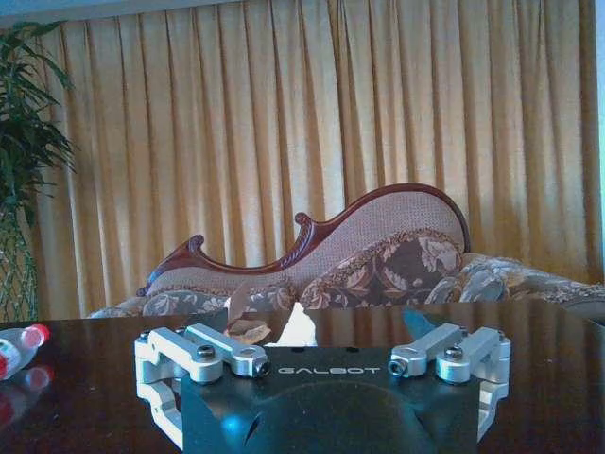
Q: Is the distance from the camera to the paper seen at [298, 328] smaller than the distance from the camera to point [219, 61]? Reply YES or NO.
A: YES
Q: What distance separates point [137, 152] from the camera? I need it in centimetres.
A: It's roughly 246.8 centimetres from the lens.
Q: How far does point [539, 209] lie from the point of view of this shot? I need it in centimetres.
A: Point [539, 209] sits about 230.6 centimetres away.
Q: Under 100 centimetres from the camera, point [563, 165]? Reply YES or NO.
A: NO
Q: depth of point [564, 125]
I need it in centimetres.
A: Looks like 225.8 centimetres.
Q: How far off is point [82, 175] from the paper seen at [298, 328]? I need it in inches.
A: I'd say 101.3 inches.
